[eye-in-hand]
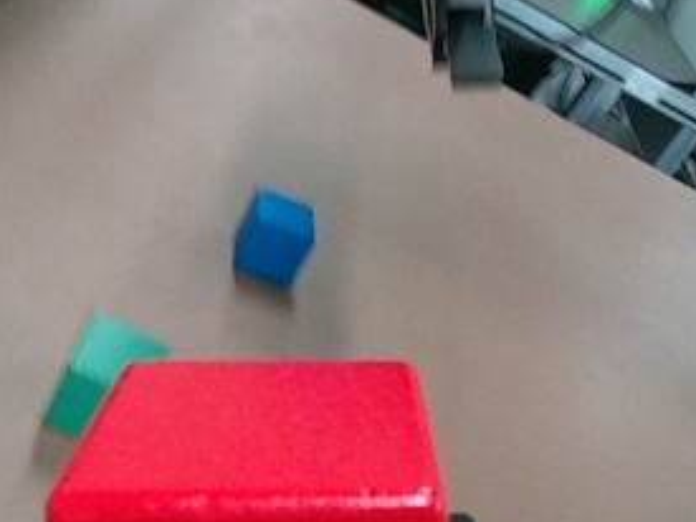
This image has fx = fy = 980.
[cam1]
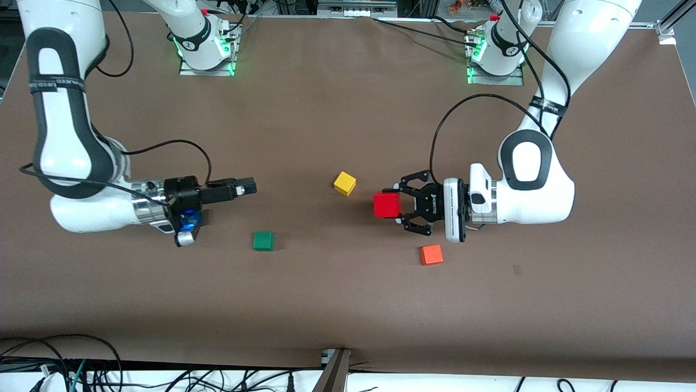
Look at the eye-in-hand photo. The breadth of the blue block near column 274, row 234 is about 0.057 m.
